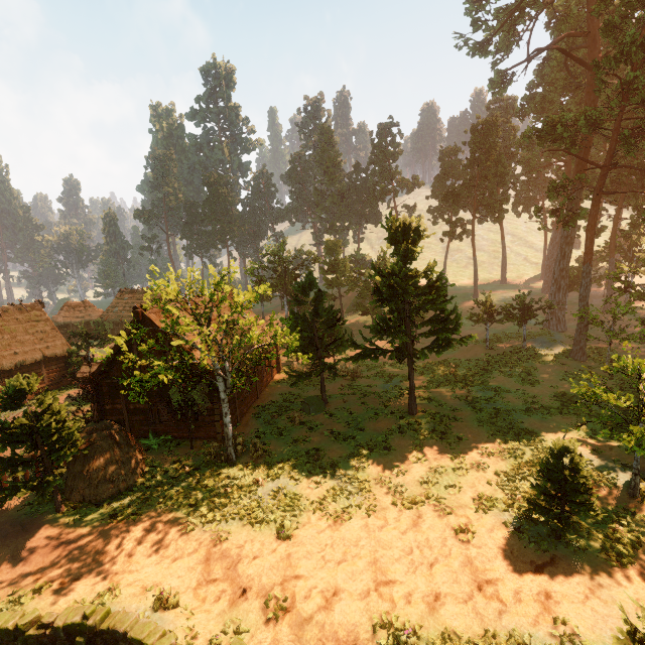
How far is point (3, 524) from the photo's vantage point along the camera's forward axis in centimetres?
1327

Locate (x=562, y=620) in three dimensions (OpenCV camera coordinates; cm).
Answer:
(622, 771, 835)

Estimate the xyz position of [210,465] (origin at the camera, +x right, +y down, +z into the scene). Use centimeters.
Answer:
(-579, 734, 1661)

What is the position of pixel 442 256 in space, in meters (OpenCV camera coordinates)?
(28.45, -15.59, 76.19)

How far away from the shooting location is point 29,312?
3042 cm

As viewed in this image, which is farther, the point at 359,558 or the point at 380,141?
the point at 380,141

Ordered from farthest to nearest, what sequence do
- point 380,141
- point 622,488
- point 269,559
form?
1. point 380,141
2. point 622,488
3. point 269,559

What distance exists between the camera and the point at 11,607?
1015 cm

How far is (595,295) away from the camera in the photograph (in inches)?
1702

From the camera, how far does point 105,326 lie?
178ft

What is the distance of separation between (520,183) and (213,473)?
211 feet

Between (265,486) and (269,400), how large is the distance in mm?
9419

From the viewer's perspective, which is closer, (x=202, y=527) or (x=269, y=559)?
(x=269, y=559)

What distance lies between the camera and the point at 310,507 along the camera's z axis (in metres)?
13.4

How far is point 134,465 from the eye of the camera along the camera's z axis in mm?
15750

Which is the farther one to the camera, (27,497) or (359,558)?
(27,497)

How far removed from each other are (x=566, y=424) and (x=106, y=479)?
22.9m

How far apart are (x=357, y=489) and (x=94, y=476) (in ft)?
38.8

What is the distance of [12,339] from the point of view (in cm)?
2811

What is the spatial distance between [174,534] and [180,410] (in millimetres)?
6287

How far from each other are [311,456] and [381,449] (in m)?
3.60

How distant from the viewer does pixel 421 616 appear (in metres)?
9.07

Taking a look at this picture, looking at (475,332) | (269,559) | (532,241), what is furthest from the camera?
(532,241)
